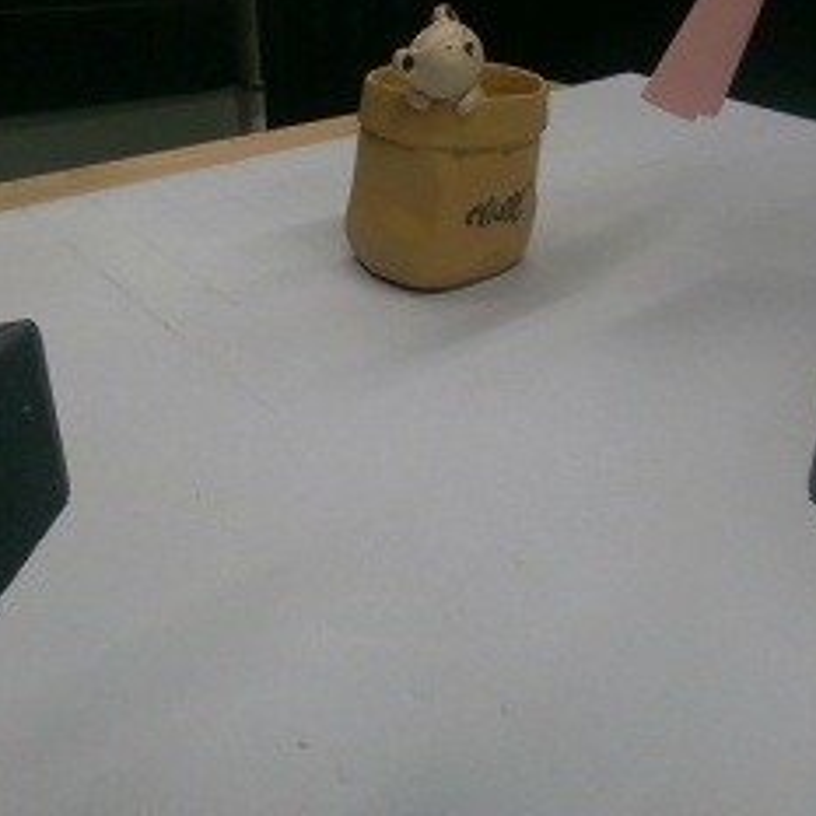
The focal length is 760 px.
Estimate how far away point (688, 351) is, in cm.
29.0
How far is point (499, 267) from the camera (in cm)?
32.9
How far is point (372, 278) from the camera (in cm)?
32.9
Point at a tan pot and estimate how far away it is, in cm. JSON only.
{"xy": [443, 201], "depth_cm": 29.6}
